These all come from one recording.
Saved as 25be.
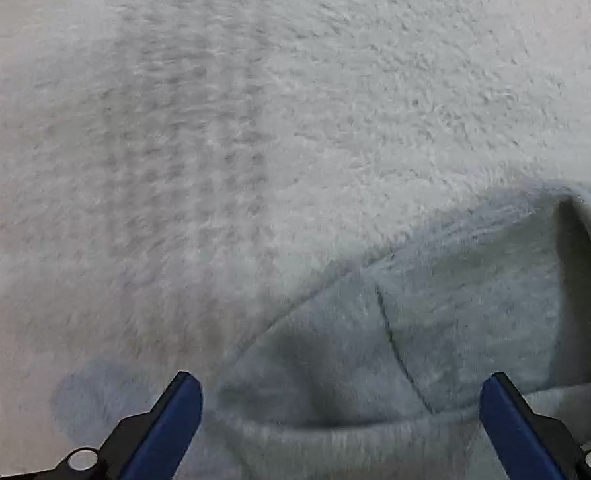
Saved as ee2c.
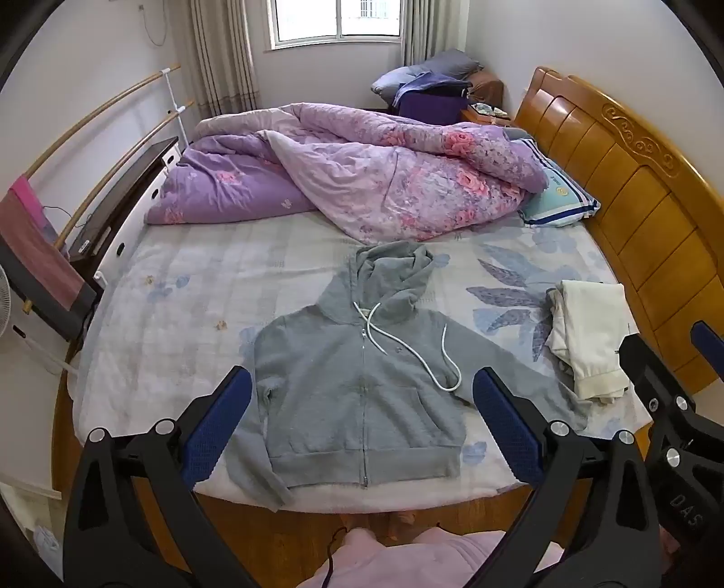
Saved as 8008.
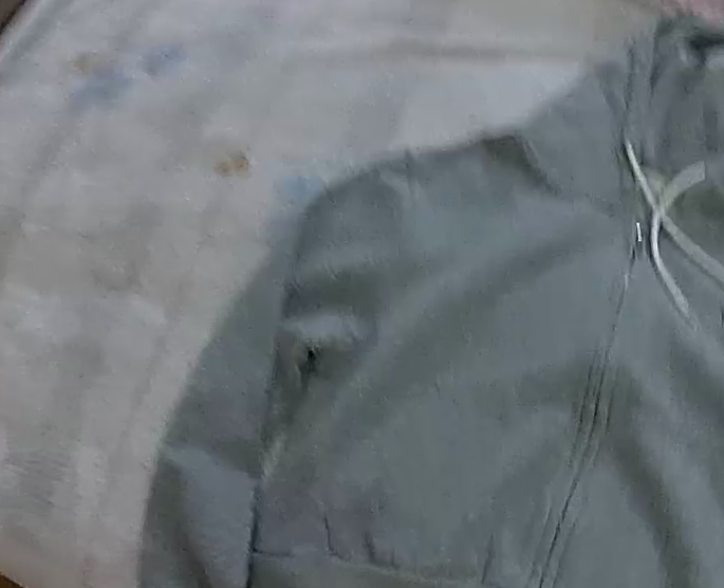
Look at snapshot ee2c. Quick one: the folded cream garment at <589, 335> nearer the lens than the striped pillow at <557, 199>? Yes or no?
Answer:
yes
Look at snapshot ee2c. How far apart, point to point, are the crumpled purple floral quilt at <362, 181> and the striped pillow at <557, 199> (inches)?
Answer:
32 inches
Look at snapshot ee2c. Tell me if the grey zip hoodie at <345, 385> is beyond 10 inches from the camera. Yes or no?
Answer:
yes
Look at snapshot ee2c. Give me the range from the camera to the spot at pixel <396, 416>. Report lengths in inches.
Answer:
22 inches
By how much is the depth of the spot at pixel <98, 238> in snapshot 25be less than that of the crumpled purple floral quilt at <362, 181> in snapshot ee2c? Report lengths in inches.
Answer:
30 inches
